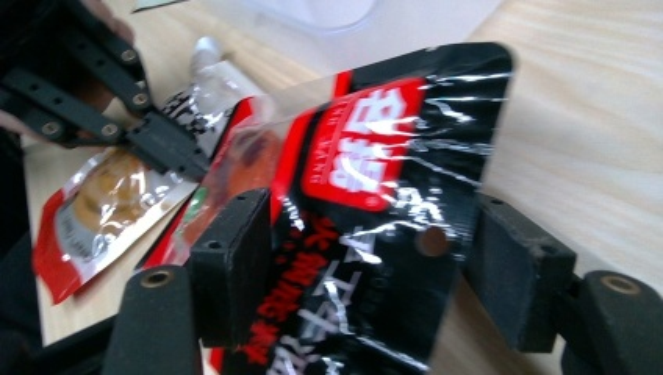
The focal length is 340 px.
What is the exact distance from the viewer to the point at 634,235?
0.325 ft

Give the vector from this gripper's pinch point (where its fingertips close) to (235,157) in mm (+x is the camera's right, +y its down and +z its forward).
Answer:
(-52, -20, 39)

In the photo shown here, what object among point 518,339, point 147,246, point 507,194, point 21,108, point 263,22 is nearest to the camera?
point 518,339

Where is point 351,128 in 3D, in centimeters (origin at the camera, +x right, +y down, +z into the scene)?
(0.6, -1.9, 11.0)

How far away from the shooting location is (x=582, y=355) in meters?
0.059

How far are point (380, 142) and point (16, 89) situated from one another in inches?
6.28

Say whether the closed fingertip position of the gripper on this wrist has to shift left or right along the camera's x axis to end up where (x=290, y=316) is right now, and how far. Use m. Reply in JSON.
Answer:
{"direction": "left", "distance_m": 0.020}

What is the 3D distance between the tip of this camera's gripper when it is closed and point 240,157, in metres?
0.064

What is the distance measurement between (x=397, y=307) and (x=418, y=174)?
0.123 feet

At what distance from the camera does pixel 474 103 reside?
0.093m

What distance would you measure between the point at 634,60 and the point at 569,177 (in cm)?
5.3

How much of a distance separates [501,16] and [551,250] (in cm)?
13.5

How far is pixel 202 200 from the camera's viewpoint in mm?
153

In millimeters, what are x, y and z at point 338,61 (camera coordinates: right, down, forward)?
(4, -70, 189)

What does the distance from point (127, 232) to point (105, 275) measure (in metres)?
0.029

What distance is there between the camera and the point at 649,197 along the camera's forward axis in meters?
0.102

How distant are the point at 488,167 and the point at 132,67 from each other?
0.171 meters

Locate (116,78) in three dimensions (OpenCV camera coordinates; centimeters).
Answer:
(-10.4, -5.3, 16.3)

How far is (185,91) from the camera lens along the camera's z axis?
8.48 inches

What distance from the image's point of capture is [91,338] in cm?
6.1

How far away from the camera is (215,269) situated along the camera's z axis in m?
0.066

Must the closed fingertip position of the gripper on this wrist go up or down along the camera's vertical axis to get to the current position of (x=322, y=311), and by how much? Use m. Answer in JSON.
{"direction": "down", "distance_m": 0.028}

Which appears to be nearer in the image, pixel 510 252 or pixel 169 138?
pixel 510 252

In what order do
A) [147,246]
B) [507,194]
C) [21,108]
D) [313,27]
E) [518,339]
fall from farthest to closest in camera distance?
[313,27], [147,246], [21,108], [507,194], [518,339]

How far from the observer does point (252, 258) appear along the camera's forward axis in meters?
0.079
